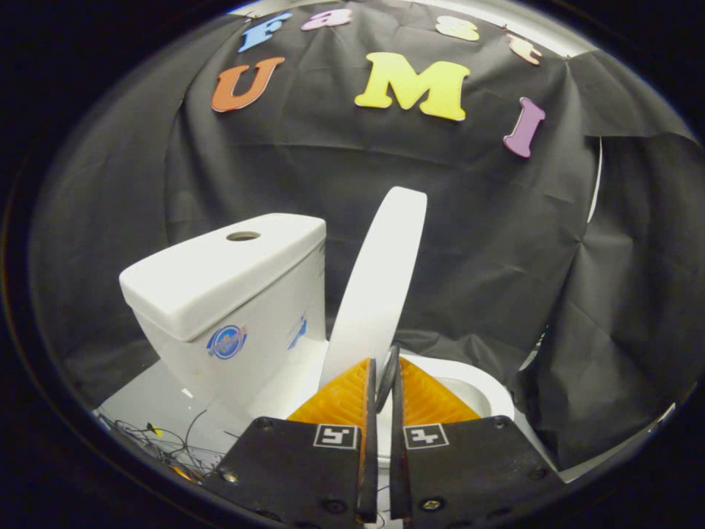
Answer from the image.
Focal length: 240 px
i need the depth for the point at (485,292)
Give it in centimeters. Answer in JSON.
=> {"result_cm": 94.2}
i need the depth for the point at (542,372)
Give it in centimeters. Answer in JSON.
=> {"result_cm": 72.9}
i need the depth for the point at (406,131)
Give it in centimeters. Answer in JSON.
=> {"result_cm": 70.2}
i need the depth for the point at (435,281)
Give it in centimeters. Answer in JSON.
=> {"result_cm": 100.0}
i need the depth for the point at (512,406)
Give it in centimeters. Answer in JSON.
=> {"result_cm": 34.1}
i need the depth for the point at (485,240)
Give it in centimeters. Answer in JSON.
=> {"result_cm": 85.8}
